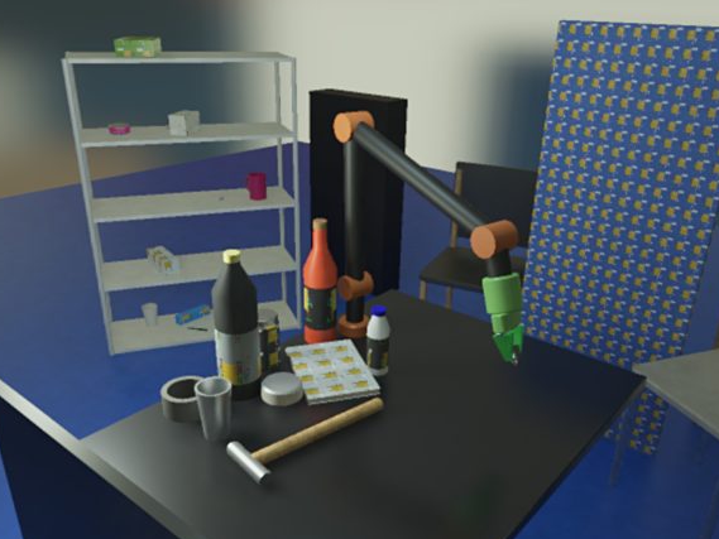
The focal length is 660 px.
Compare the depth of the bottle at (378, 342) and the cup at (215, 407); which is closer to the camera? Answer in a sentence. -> The cup is nearer the lens.
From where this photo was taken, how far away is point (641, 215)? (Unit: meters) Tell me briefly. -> Roughly 2.15 m from the viewpoint.
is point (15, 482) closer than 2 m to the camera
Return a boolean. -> true
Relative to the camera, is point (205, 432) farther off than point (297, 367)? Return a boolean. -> false
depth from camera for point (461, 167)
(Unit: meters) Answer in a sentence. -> That's 2.92 m.
